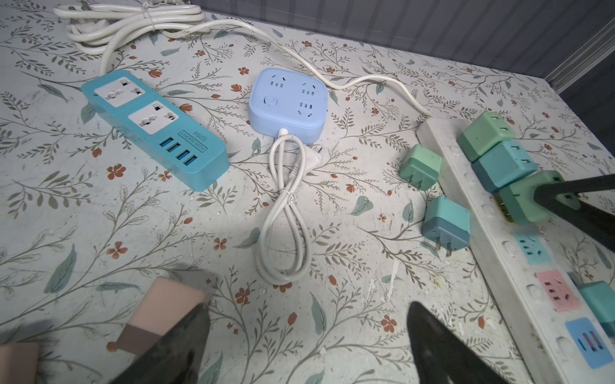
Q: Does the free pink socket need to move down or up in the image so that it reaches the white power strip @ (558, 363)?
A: down
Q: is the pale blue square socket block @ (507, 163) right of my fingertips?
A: yes
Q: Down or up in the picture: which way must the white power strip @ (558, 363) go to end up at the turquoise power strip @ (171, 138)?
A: up
